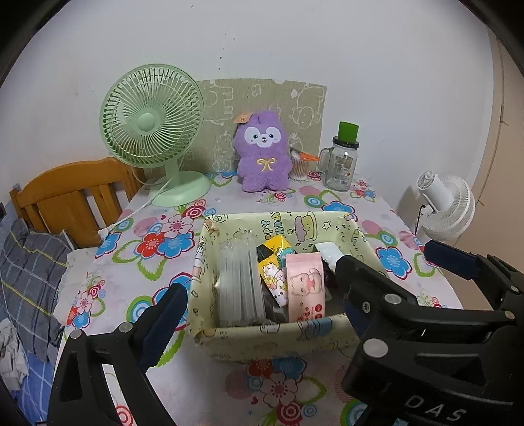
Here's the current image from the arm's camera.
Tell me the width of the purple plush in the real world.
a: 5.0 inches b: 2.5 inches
a

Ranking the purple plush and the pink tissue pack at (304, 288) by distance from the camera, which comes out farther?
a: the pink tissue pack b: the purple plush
b

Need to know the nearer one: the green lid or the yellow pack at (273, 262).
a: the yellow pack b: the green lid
a

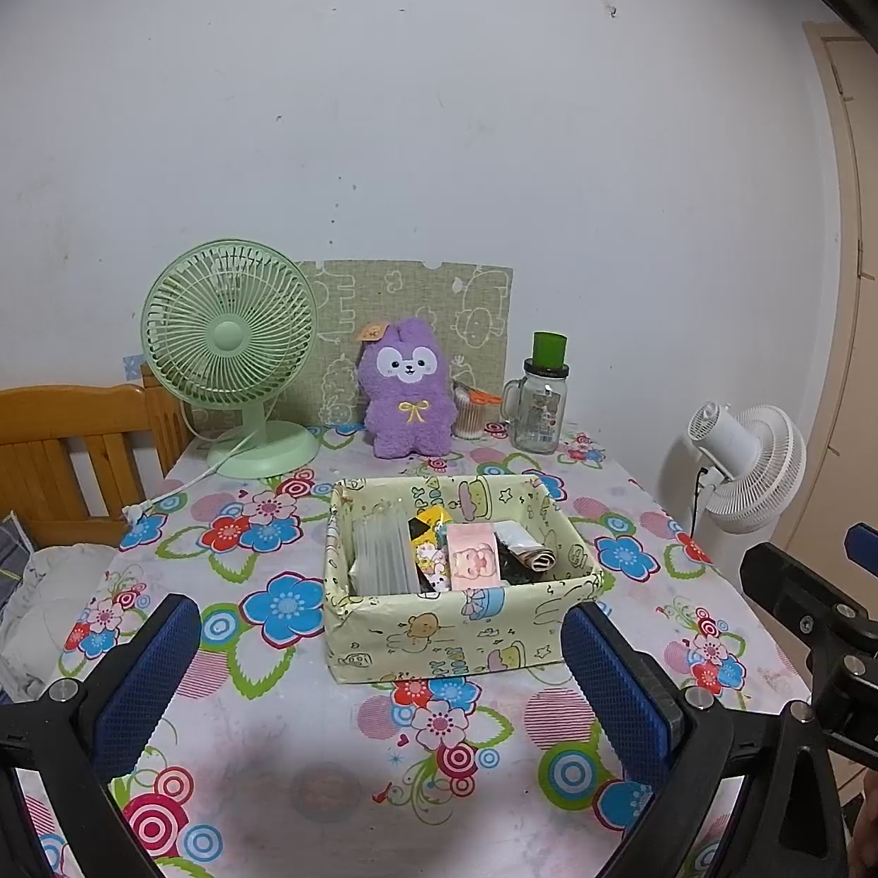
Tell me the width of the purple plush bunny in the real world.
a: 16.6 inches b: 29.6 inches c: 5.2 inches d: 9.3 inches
c

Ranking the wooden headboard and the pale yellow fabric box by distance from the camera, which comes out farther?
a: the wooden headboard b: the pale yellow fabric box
a

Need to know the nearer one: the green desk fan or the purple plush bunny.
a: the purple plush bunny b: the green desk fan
b

